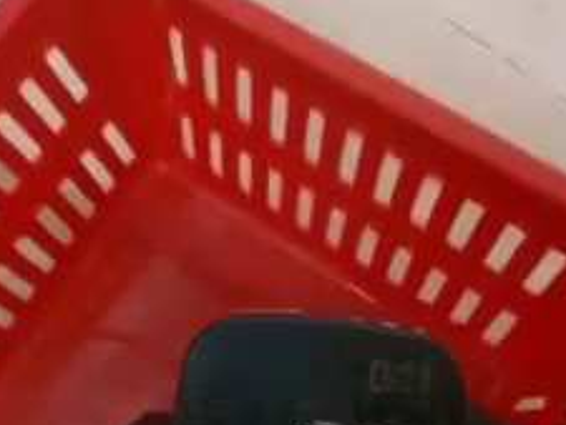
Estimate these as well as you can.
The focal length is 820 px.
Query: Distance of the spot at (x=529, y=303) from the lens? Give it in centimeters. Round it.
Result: 14 cm
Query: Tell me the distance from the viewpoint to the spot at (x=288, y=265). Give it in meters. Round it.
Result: 0.17 m
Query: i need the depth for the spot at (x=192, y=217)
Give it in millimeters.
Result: 174 mm
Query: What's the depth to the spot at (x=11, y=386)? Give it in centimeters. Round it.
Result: 16 cm
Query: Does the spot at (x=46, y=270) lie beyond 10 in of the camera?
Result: No
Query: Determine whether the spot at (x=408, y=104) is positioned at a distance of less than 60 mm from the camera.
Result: No
